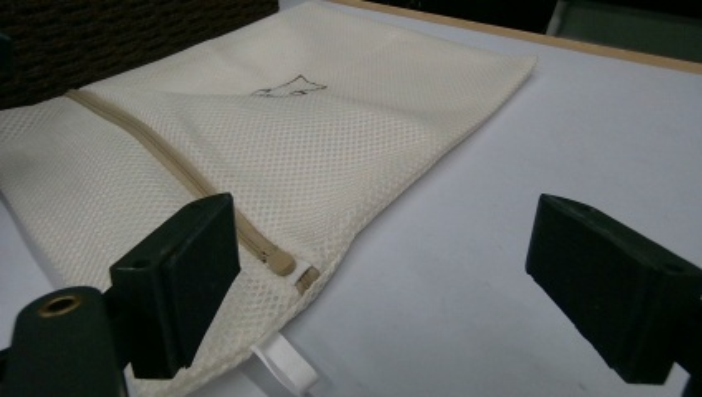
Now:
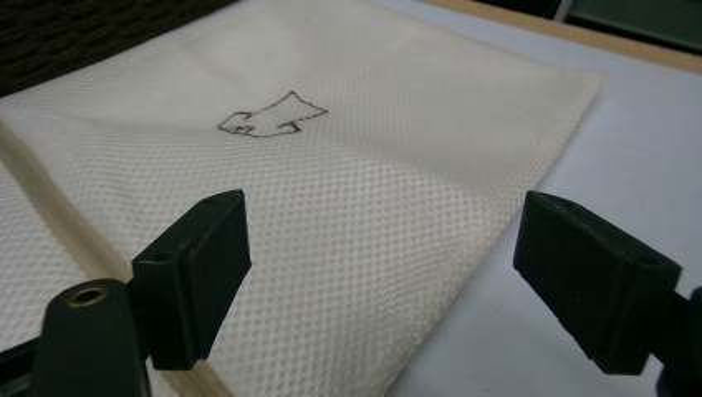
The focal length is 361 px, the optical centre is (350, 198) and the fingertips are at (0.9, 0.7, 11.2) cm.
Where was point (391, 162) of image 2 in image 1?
[374, 110]
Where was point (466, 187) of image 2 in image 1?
[426, 124]
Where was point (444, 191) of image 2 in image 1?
[411, 126]
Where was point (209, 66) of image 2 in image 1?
[238, 62]
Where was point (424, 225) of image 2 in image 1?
[397, 147]
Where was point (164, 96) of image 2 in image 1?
[206, 81]
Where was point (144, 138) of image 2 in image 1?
[197, 101]
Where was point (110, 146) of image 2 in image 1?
[177, 106]
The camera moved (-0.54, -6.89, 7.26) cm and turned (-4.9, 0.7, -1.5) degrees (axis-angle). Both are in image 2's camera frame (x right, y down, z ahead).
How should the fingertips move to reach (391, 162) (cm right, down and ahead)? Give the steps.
Match in image 1: (374, 110)
Lens distortion: small
With the camera's turn undone = (374, 110) rotated by (4.9, -0.7, 1.5) degrees = (373, 77)
Disparity in y = 77 - 162 = -85 px
Pixels from centre = 77 - 198 = -121 px
Depth = (focal length · move down - pixels from centre · move ahead) / disparity = (361 · (-6.89) - (-121) · 7.26) / (-85) = (-2487.29 - (-878.46)) / (-85) = -1608.83 / (-85) = 18.9 cm
Right of the camera = (x - centre x) · depth / focal length = (391 - 350) · 18.9 / 361 = 2.1 cm
Down from the camera = (y - centre y) · depth / focal length = (162 - 198) · 18.9 / 361 = -1.9 cm
Offset = (right, down, depth) - fingertips = (2.1, -1.9, 18.9) - (0.9, 0.7, 11.2) = (1.2, -2.6, 7.7) cm
Between the fingers? no
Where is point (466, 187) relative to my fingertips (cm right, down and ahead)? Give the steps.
Match in image 1: (426, 124)
Lens distortion: small
With the camera's turn undone = (426, 124) rotated by (4.9, -0.7, 1.5) degrees = (425, 93)
Disparity in y = 93 - 187 = -94 px
Pixels from centre = 93 - 198 = -105 px
Depth = (focal length · move down - pixels from centre · move ahead) / disparity = (361 · (-6.89) - (-105) · 7.26) / (-94) = (-2487.29 - (-762.3)) / (-94) = -1724.99 / (-94) = 18.4 cm
Right of the camera = (x - centre x) · depth / focal length = (466 - 350) · 18.4 / 361 = 5.9 cm
Down from the camera = (y - centre y) · depth / focal length = (187 - 198) · 18.4 / 361 = -0.6 cm
Offset = (right, down, depth) - fingertips = (5.9, -0.6, 18.4) - (0.9, 0.7, 11.2) = (5.0, -1.3, 7.2) cm
Between the fingers? no
